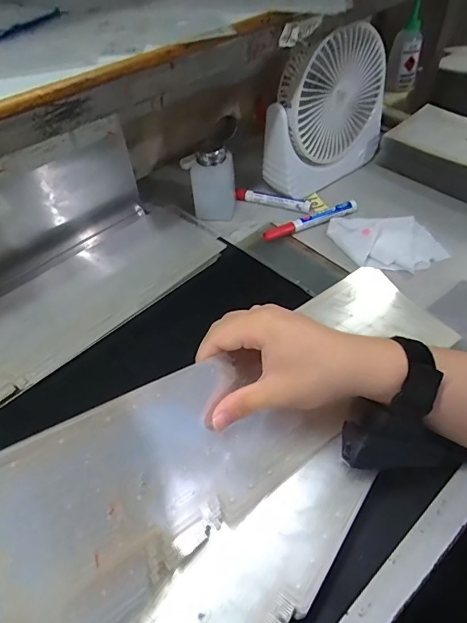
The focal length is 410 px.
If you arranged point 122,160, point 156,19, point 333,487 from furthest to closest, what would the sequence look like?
point 122,160 > point 156,19 > point 333,487

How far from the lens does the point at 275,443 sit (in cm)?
33.4

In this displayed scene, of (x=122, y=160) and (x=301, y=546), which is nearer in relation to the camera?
(x=301, y=546)

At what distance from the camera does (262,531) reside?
29.9cm

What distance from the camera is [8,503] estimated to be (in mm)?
234

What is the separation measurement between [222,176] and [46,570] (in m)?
0.480

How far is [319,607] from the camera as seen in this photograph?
0.945ft

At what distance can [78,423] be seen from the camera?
0.260 meters

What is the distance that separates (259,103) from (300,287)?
442 mm

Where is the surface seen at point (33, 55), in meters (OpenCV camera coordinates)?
(-0.167, -0.214, 0.343)

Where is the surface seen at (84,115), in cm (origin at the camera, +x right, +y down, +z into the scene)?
(-12.0, -15.8, 33.0)

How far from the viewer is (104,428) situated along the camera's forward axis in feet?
0.884

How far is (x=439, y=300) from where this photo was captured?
1.526 ft

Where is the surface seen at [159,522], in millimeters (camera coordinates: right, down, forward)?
(-49, 142, 276)

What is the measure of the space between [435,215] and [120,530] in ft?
1.796

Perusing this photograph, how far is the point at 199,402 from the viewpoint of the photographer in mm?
312

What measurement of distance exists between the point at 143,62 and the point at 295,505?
36.7cm

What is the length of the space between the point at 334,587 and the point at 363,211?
49.0cm

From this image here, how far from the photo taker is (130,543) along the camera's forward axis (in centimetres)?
26.3

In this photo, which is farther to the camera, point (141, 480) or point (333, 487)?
point (333, 487)

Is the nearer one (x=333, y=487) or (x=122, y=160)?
(x=333, y=487)

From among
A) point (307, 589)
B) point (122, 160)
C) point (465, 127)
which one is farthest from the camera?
point (465, 127)

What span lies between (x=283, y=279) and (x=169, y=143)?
0.397 m
